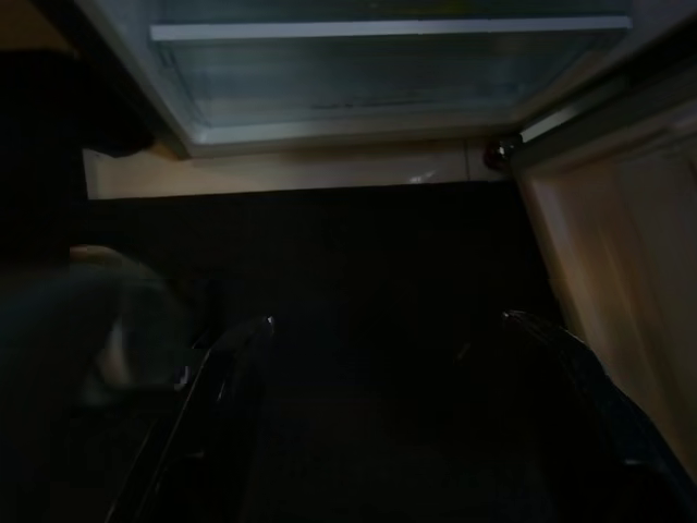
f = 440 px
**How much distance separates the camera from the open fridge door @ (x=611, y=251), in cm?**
The open fridge door @ (x=611, y=251) sits about 53.6cm away.

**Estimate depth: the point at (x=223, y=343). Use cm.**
9.0cm, roughly.

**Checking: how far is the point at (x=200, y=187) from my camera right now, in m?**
Depth: 0.646m.

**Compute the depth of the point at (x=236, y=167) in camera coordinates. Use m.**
Maybe 0.660m.

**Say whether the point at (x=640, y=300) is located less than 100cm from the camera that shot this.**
yes

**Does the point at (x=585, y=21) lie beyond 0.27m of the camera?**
yes

